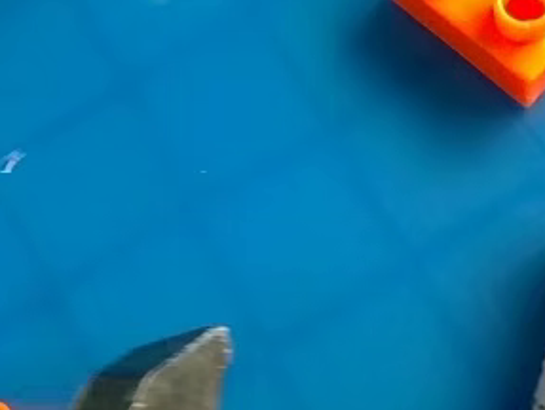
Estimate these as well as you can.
Q1. How much distance separates the camera from the spot at pixel (x=249, y=88)? A rough figure will do.
A1. 13 cm

Q2. Let me know the depth of the spot at pixel (x=84, y=167). A rough figure will do.
A2. 13 cm

Q3. Give me the range from the camera to the spot at pixel (x=139, y=388). A rough figure will do.
A3. 8 cm

Q4. If I'm looking through this camera, how far away is the spot at pixel (x=452, y=376)? A rough figure will do.
A4. 11 cm

Q5. From where this photo was taken, how far away is the spot at pixel (x=283, y=255)? A rough figure will do.
A5. 12 cm

